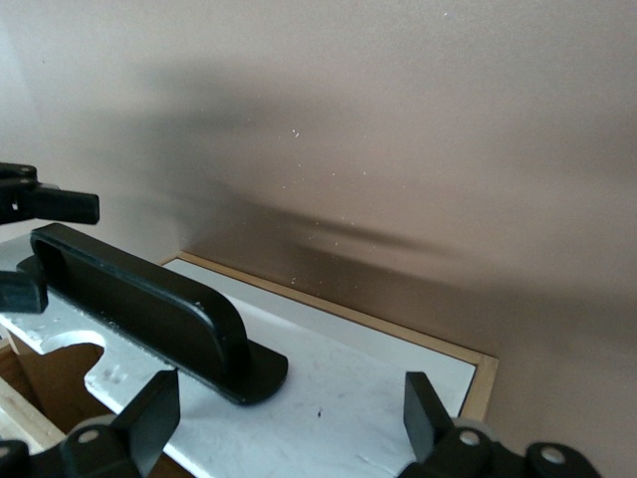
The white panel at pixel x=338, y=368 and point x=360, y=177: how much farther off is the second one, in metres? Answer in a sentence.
Depth difference is 0.103m.
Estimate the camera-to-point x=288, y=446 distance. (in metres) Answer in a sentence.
It's 0.130m away.
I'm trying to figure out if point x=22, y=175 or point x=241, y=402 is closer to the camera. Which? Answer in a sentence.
Point x=241, y=402 sits closer.
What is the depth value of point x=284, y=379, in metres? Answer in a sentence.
The camera is 0.153m from point x=284, y=379.
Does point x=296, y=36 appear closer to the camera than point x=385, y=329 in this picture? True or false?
true
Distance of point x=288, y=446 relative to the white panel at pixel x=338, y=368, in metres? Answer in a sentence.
That's roughly 0.039m.
